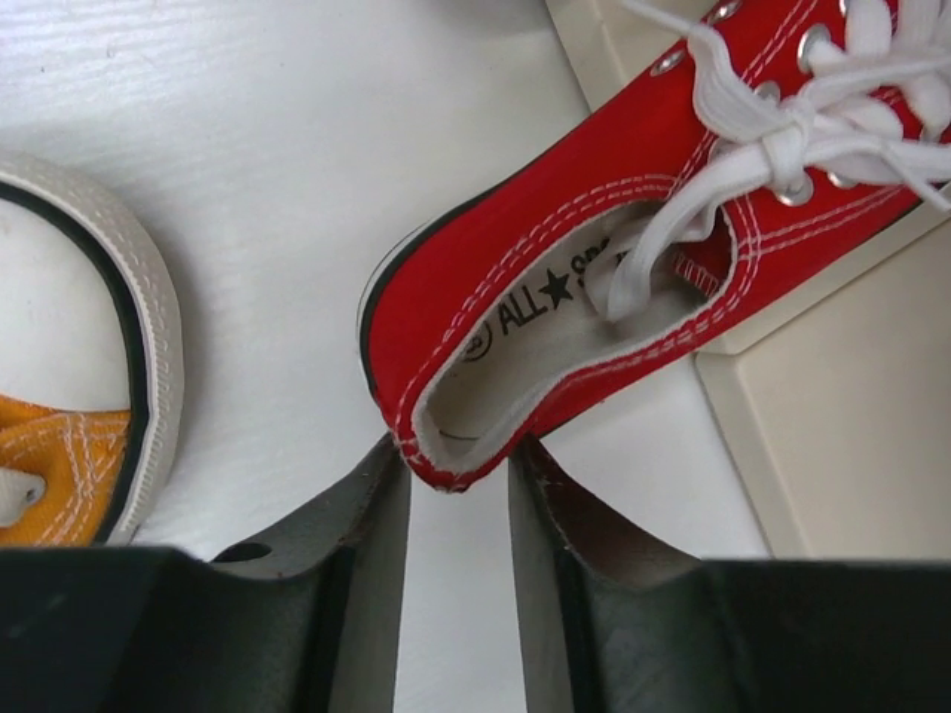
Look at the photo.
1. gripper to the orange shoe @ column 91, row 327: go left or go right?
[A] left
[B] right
[A] left
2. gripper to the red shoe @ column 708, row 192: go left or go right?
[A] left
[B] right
[B] right
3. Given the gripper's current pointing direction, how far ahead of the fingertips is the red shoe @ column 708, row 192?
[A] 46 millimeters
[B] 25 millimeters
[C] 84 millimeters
[B] 25 millimeters
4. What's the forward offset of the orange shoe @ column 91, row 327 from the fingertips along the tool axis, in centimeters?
1.0 centimeters.
